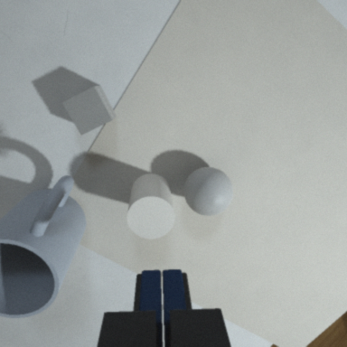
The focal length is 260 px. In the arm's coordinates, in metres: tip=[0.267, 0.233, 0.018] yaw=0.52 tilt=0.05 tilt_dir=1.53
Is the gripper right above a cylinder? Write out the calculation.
Cylinder: pixel (151, 207)
Going straight down, the gripper lands at: (158, 219)
Gap right in the picture ≈ -0.005 m
Gap up in the picture ≈ 0.010 m
Picture right, in the arm's axes = (cos(yaw), sin(yaw)) = (cos(0.52), sin(0.52)) = (0.868, 0.497)
Picture up, in the arm's axes = (-sin(yaw), cos(yaw)) = (-0.497, 0.868)
Move = gap right × picture right + gap up × picture up = -0.005 × (0.868, 0.497) + 0.010 × (-0.497, 0.868) = (-0.009, 0.006) m
Target = tip + move = (0.267, 0.233) + (-0.009, 0.006) = (0.258, 0.239) m
Distance to move = √((-0.009)² + 0.006²) = 0.011 m
Lined up (within 0.02 m)? 0.011 < 0.02, so yes
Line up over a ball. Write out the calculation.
Ball: pixel (208, 191)
Going straight down, the gripper lands at: (158, 219)
Gap right in the picture ≈ 0.041 m
Gap up in the picture ≈ 0.017 m
Picture right, in the arm's axes = (cos(yaw), sin(yaw)) = (cos(0.52), sin(0.52)) = (0.868, 0.497)
Picture up, in the arm's axes = (-sin(yaw), cos(yaw)) = (-0.497, 0.868)
Move = gap right × picture right + gap up × picture up = 0.041 × (0.868, 0.497) + 0.017 × (-0.497, 0.868) = (0.027, 0.035) m
Target = tip + move = (0.267, 0.233) + (0.027, 0.035) = (0.294, 0.268) m
Distance to move = √(0.027² + 0.035²) = 0.044 m
Lined up before moving (within 0.02 m)? 0.044 ≥ 0.02, so no
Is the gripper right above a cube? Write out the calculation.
Cube: pixel (89, 110)
Going straight down, the gripper lands at: (158, 219)
Gap right in the picture ≈ -0.049 m
Gap up in the picture ≈ 0.082 m
Picture right, in the arm's axes = (cos(yaw), sin(yaw)) = (cos(0.52), sin(0.52)) = (0.868, 0.497)
Picture up, in the arm's axes = (-sin(yaw), cos(yaw)) = (-0.497, 0.868)
Move = gap right × picture right + gap up × picture up = -0.049 × (0.868, 0.497) + 0.082 × (-0.497, 0.868) = (-0.083, 0.047) m
Target = tip + move = (0.267, 0.233) + (-0.083, 0.047) = (0.184, 0.280) m
Distance to move = √((-0.083)² + 0.047²) = 0.095 m
Lined up (within 0.02 m)? 0.095 ≥ 0.02, so no
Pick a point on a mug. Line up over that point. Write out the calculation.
Mug: pixel (18, 268)
Going straight down, the gripper lands at: (158, 219)
Gap right in the picture ≈ -0.122 m
Gap up in the picture ≈ -0.051 m
Picture right, in the arm's axes = (cos(yaw), sin(yaw)) = (cos(0.52), sin(0.52)) = (0.868, 0.497)
Picture up, in the arm's axes = (-sin(yaw), cos(yaw)) = (-0.497, 0.868)
Move = gap right × picture right + gap up × picture up = -0.122 × (0.868, 0.497) + (-0.051) × (-0.497, 0.868) = (-0.081, -0.105) m
Target = tip + move = (0.267, 0.233) + (-0.081, -0.105) = (0.186, 0.128) m
Distance to move = √((-0.081)² + (-0.105)²) = 0.133 m
Lined up before moving (within 0.02 m)? 0.133 ≥ 0.02, so no
